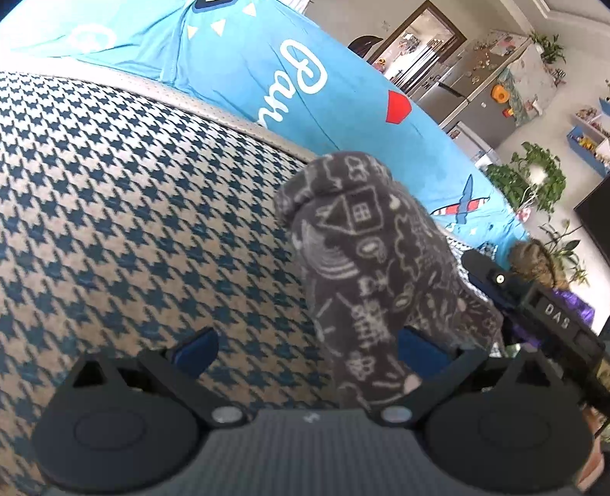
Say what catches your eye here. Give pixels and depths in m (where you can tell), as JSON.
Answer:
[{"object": "couch seat", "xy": [125, 212], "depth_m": 0.185}, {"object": "dark grey garment", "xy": [366, 274]}]

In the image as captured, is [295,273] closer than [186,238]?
No

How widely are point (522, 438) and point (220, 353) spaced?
0.17m

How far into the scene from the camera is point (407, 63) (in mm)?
3560

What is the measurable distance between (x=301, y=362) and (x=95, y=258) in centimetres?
16.8

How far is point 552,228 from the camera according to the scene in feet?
4.43

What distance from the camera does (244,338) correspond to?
0.19 meters

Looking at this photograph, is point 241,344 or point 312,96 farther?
point 312,96

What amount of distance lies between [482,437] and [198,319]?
0.17 metres

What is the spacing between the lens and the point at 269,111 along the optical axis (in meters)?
0.37

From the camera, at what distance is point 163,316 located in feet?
0.54

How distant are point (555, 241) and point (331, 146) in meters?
1.77

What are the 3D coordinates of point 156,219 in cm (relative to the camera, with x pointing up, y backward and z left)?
(2.3, -20.0, 11.4)

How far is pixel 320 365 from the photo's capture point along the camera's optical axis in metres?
0.21

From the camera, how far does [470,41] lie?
9.506 ft

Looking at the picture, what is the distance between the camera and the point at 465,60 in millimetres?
1930

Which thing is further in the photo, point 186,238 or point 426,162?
point 426,162

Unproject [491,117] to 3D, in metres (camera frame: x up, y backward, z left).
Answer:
(1.117, -1.845, -1.537)
